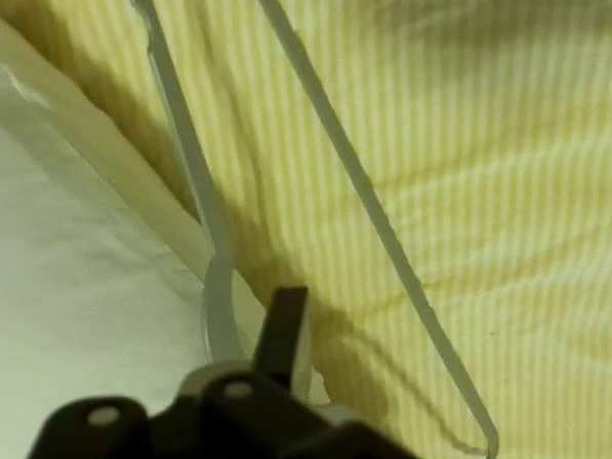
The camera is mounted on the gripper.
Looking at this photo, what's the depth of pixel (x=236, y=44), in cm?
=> approximately 37.8 centimetres
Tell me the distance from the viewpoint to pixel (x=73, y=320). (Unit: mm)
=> approximately 332 millimetres
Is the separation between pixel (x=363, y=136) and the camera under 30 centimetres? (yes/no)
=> no
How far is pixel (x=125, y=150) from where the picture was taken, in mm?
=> approximately 388 millimetres
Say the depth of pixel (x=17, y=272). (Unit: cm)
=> approximately 32.0 centimetres
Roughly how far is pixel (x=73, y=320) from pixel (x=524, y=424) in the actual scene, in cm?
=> approximately 33.6 centimetres
